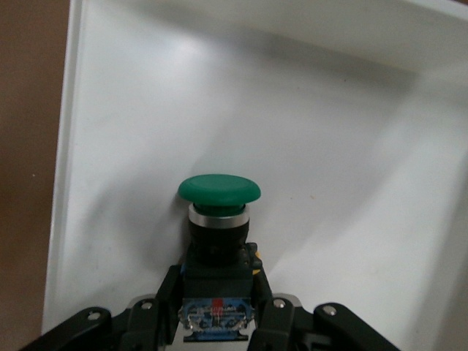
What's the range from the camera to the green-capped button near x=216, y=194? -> roughly 4.9 inches
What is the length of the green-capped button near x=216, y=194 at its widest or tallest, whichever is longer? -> roughly 1.5 inches
